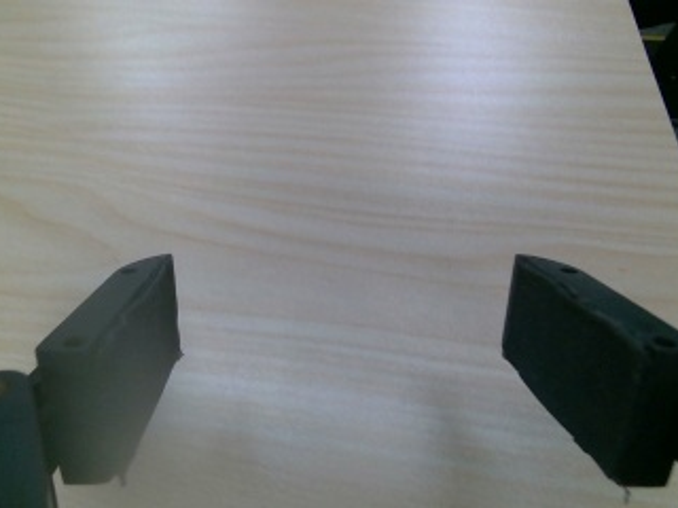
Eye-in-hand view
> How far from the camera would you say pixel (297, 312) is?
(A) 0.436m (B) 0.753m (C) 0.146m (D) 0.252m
(C)
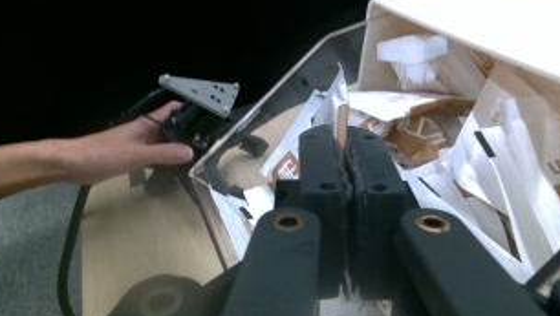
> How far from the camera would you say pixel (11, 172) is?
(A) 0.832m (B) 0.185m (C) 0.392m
(C)
